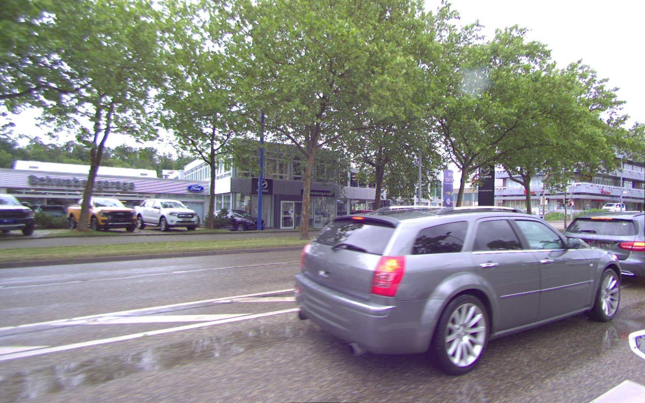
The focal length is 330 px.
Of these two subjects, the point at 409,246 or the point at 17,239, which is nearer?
the point at 409,246

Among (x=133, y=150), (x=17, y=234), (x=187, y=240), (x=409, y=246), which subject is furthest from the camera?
(x=133, y=150)

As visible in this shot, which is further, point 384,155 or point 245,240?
point 384,155

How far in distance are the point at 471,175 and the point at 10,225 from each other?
32.9 meters

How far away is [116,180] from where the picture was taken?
28.5 metres

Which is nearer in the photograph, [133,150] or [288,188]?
[133,150]

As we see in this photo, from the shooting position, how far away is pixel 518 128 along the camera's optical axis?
21388 mm

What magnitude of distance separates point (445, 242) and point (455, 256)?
5.02 ft

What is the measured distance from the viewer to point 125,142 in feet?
54.4

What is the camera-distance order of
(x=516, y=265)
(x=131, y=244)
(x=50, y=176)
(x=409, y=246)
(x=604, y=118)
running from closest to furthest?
(x=409, y=246) < (x=516, y=265) < (x=131, y=244) < (x=604, y=118) < (x=50, y=176)

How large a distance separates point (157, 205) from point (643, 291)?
2028 centimetres

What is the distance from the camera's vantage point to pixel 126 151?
17.1 m

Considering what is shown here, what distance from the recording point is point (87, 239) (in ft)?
44.1

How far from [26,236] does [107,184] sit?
79.2ft

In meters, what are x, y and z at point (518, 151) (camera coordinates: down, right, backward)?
(-3.74, 14.31, -24.43)

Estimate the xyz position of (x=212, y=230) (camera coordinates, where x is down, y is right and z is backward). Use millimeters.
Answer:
(1394, -6179, -18136)

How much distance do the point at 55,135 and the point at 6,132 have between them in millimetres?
3021

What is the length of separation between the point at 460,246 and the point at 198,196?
106ft

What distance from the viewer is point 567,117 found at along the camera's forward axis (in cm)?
1635

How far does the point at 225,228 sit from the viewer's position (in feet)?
61.6

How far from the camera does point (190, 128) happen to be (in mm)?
13716

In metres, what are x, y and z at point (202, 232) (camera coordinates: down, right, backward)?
(1.45, -6.49, -17.50)

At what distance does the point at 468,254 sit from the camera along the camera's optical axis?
3200 millimetres
